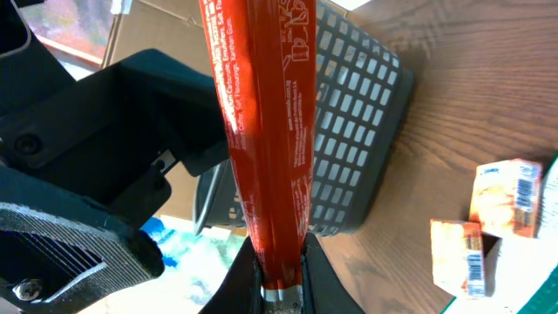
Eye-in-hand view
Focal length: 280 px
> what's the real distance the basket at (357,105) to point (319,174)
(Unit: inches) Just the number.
5.0
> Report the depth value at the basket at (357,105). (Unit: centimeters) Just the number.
45.7
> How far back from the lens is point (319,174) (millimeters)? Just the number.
459
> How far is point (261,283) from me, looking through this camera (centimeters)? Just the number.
7.7
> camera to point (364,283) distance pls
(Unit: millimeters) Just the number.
454
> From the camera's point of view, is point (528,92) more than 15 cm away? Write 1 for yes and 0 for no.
1
